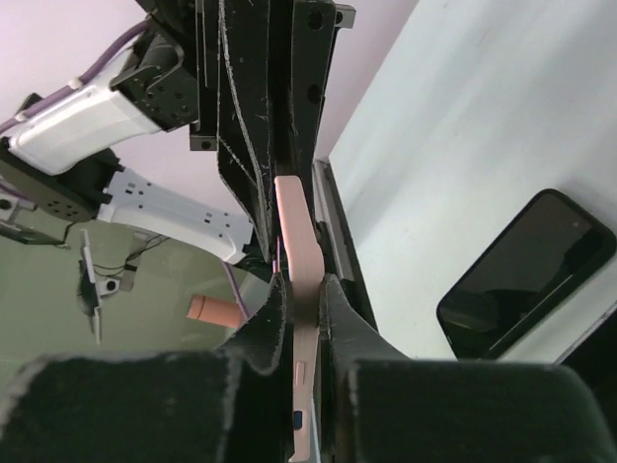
What's the depth to the point at <202, 63>?
Answer: It's roughly 8.1 inches from the lens.
How far from the camera would you say the point at <280, 287> is?
Answer: Somewhere near 4.8 inches.
How much more distant than the point at <279, 152> is the point at <117, 192>?
Answer: Roughly 11.5 inches farther from the camera.
In this photo, does the point at <211, 281> lie less than 90 inches from the point the shot was taken from? Yes or no?
Answer: Yes
Report the point-to-point distance between the point at <117, 192> and the point at <279, 152>.
Answer: It's about 14.5 inches.
The point at <211, 281> to the point at <38, 416>, how far?
Answer: The distance is about 41.8 inches.
Depth reading at the point at <567, 293>?
Answer: 10.3 inches from the camera.
